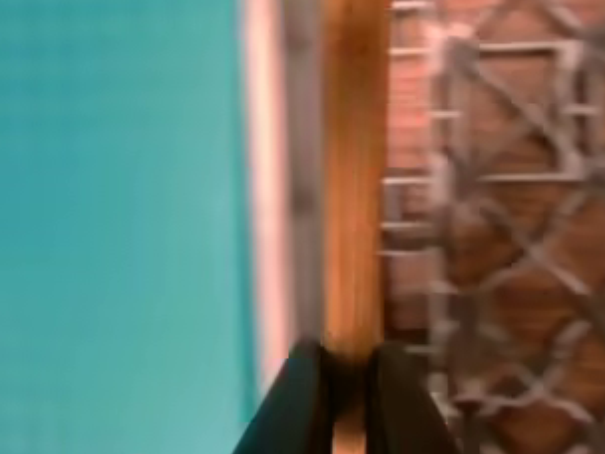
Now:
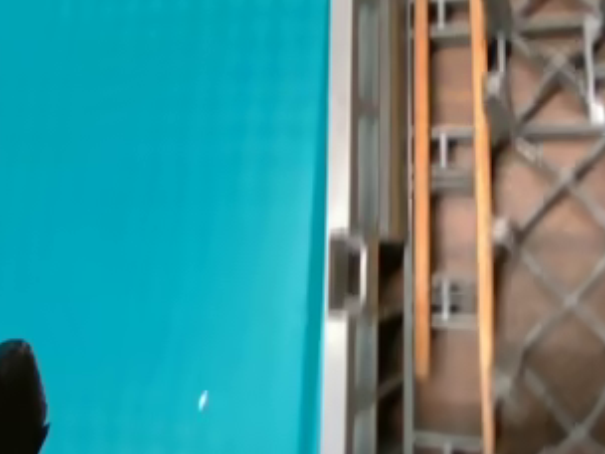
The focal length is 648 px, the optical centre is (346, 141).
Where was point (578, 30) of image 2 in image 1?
[548, 53]
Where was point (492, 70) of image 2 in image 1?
[446, 109]
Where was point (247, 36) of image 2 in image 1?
[140, 37]
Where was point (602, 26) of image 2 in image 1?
[579, 56]
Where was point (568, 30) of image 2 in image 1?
[535, 51]
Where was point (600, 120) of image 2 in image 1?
[571, 168]
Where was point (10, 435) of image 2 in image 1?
on the gripper
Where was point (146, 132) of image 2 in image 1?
[22, 162]
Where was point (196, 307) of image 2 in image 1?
[110, 370]
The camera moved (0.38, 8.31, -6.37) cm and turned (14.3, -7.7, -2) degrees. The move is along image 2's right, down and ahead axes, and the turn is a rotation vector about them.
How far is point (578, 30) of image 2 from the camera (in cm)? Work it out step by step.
Same point in image 1: (548, 53)
Lens distortion: small
Corrected for the turn = (548, 53) rotated by (-14.3, 7.7, 2) degrees = (649, 225)
Shift in y = 225 - 30 = 195 px
Pixels from centre = 225 - 141 = 84 px
Depth = (focal length * move down - pixels from centre * move ahead) / shift = (648 * 8.31 - 84 * (-6.37)) / 195 = (5384.88 - (-535.08)) / 195 = 5919.96 / 195 = 30.4 cm
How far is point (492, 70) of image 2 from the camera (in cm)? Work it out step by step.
Same point in image 1: (446, 109)
Lens distortion: small
Corrected for the turn = (446, 109) rotated by (-14.3, 7.7, 2) degrees = (539, 280)
Shift in y = 280 - 70 = 210 px
Pixels from centre = 280 - 141 = 139 px
Depth = (focal length * move down - pixels from centre * move ahead) / shift = (648 * 8.31 - 139 * (-6.37)) / 210 = (5384.88 - (-885.43)) / 210 = 6270.31 / 210 = 29.9 cm
